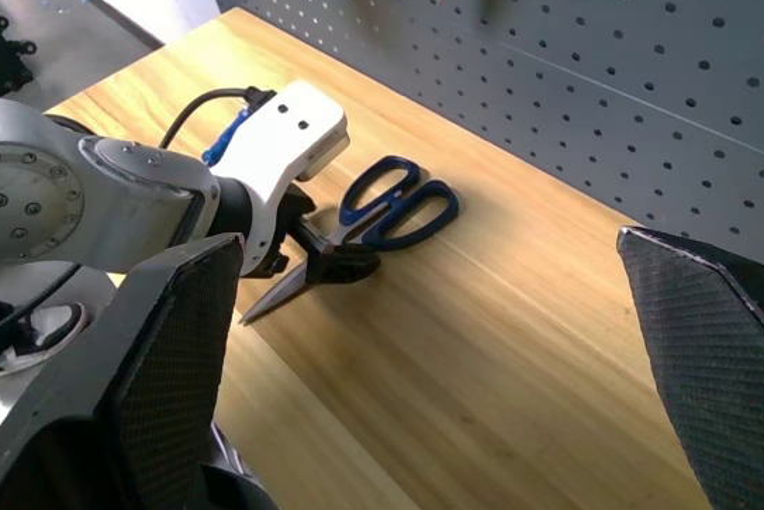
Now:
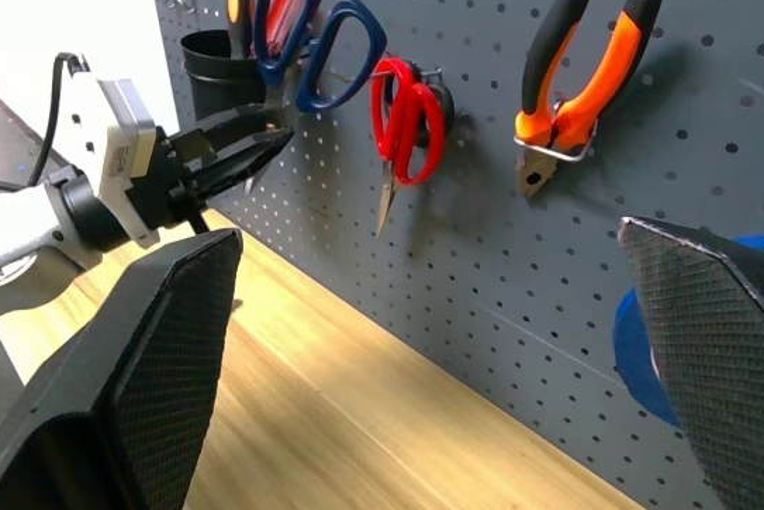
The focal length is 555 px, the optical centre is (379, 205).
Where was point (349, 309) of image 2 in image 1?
[410, 102]
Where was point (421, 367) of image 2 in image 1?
[504, 161]
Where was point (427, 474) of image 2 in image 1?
[522, 281]
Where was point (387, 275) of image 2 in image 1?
[454, 54]
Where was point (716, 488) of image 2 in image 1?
on the gripper
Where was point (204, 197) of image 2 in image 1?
moved
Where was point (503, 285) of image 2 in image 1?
[618, 43]
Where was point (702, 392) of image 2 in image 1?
on the gripper
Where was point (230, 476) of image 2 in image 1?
[297, 298]
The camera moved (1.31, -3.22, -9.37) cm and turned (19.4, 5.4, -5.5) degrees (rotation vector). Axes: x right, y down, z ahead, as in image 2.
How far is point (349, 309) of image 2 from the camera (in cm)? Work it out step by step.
Match in image 1: (410, 102)
Lens distortion: small
Corrected for the turn = (410, 102) rotated by (-19.4, -5.4, 5.5) degrees = (358, 293)
Disparity in y = 293 − 309 = -16 px
Pixels from centre = 293 − 205 = 88 px
Depth = (focal length × move down − pixels from centre × move ahead) ÷ disparity = (555 × (-3.22) − 88 × (-9.37)) ÷ (-16) = (-1787.1 − (-824.56)) ÷ (-16) = -962.54 ÷ (-16) = 60.2 cm
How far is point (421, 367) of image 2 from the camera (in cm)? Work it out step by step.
Match in image 1: (504, 161)
Lens distortion: small
Corrected for the turn = (504, 161) rotated by (-19.4, -5.4, 5.5) degrees = (447, 361)
Disparity in x = 447 − 421 = 26 px
Pixels from centre = 447 − 379 = 68 px
Depth = (focal length × move right − pixels from centre × move ahead) ÷ disparity = (555 × 1.31 − 68 × (-9.37)) ÷ 26 = (727.05 − (-637.16)) ÷ 26 = 1364.21 ÷ 26 = 52.5 cm
